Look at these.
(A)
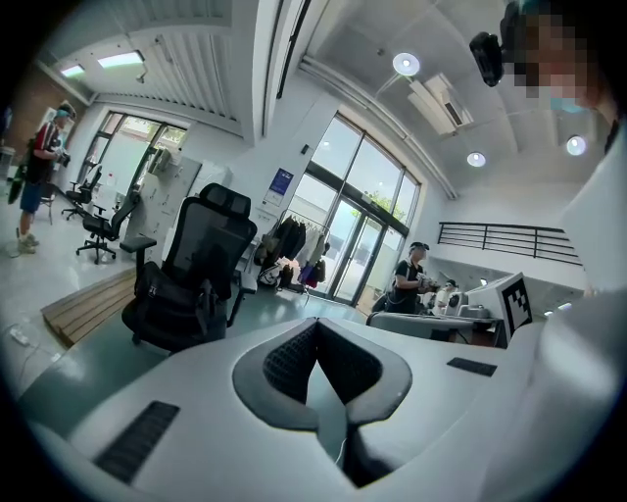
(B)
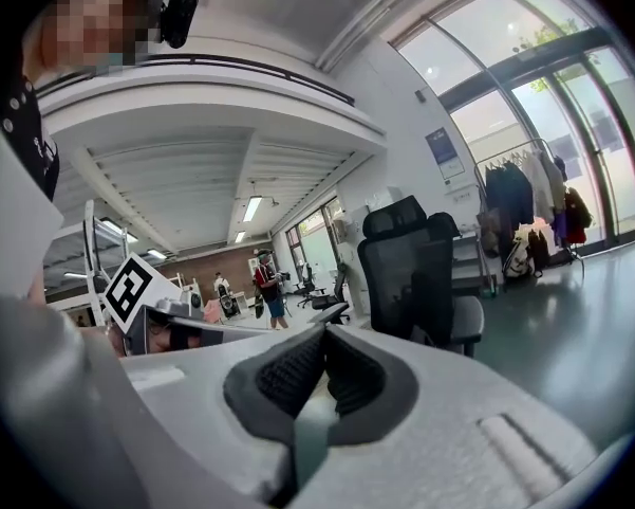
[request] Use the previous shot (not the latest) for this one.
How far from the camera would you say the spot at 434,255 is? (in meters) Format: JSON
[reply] {"result_m": 4.32}
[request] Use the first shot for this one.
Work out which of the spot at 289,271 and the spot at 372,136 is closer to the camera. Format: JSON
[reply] {"result": "spot at 289,271"}
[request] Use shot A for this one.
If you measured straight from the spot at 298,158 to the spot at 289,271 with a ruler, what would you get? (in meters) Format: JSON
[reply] {"result_m": 2.26}
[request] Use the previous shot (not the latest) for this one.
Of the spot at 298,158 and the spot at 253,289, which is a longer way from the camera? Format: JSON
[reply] {"result": "spot at 298,158"}
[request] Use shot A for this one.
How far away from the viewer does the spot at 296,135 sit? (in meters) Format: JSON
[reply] {"result_m": 2.64}
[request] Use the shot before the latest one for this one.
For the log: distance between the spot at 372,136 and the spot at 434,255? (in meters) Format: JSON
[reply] {"result_m": 4.35}
